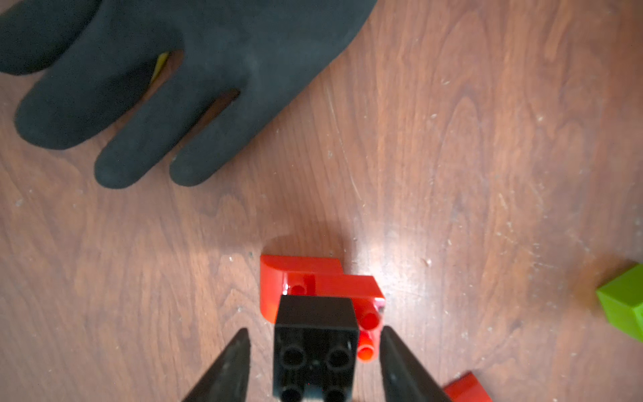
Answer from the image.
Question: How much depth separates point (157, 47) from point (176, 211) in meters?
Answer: 0.037 m

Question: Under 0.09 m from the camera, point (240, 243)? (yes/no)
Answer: no

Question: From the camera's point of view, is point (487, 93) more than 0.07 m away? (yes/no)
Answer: yes

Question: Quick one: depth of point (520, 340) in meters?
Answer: 0.159 m

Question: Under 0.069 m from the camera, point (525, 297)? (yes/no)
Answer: no

